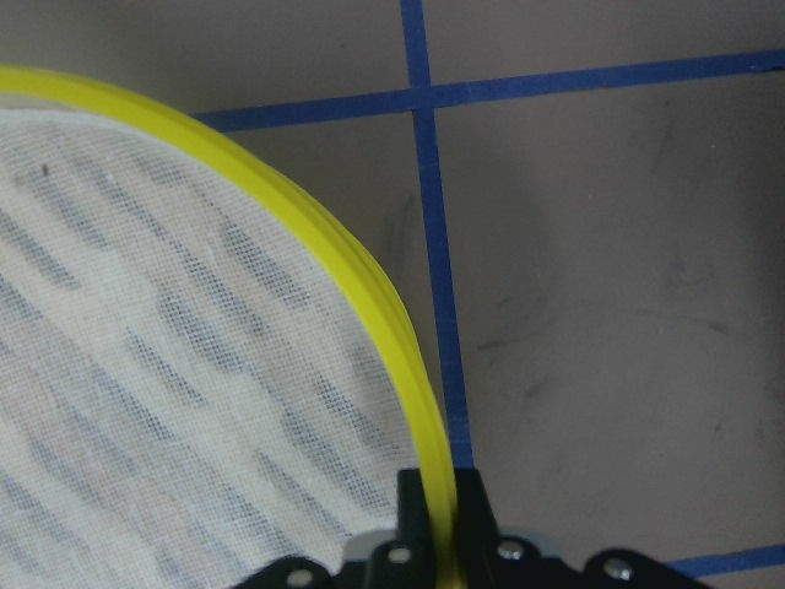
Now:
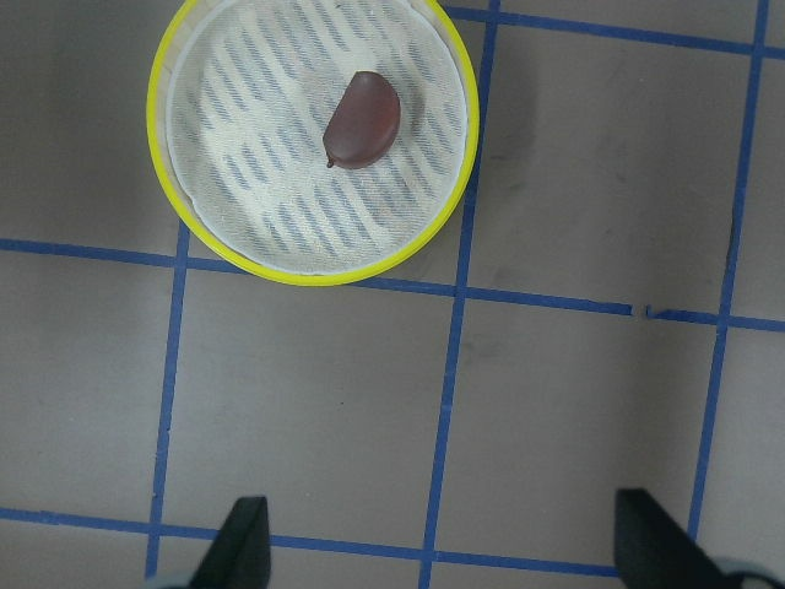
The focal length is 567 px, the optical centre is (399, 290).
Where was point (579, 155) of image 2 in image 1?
[636, 305]
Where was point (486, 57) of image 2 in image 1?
[427, 172]
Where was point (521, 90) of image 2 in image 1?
[505, 215]
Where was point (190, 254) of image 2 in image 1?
out of view
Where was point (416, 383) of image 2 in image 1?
out of view
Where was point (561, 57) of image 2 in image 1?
[561, 140]
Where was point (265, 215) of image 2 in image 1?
out of view
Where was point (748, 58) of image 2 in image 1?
out of view
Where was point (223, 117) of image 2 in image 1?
out of view
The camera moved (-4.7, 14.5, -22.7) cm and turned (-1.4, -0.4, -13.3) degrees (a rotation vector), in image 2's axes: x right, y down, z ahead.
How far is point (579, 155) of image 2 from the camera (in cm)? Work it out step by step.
Match in image 1: (636, 305)
Lens distortion: small
Without the rotation = (636, 305) rotated by (1.4, 0.4, 13.3) degrees = (632, 346)
Parallax in y = 346 - 155 = 191 px
Pixels from centre = 346 - 290 = 56 px
Depth = (focal length * move down - pixels from centre * move ahead) / parallax = (567 * 14.5 - 56 * (-22.7)) / 191 = (8221.5 - (-1271.2)) / 191 = 9492.7 / 191 = 49.7 cm
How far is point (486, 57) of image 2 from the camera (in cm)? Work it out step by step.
Match in image 1: (427, 172)
Lens distortion: small
Without the rotation = (427, 172) rotated by (1.4, 0.4, 13.3) degrees = (459, 168)
Parallax in y = 168 - 57 = 111 px
Pixels from centre = 168 - 290 = -122 px
Depth = (focal length * move down - pixels from centre * move ahead) / parallax = (567 * 14.5 - (-122) * (-22.7)) / 111 = (8221.5 - 2769.4) / 111 = 5452.1 / 111 = 49.1 cm
